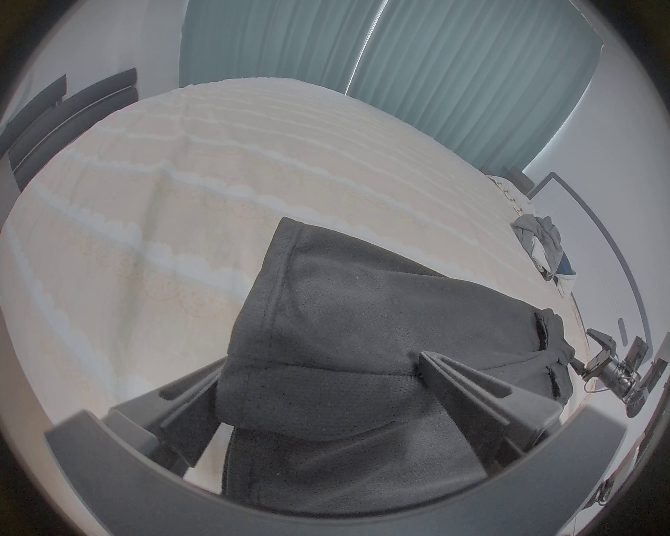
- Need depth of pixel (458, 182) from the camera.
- Around 16.8 in.
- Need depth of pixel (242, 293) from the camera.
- Around 3.9 in.
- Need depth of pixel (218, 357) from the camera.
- Around 3.0 in.
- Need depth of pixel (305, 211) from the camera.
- Around 5.9 in.
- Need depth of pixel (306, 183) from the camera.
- Around 6.8 in.
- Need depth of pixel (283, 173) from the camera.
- Around 6.7 in.
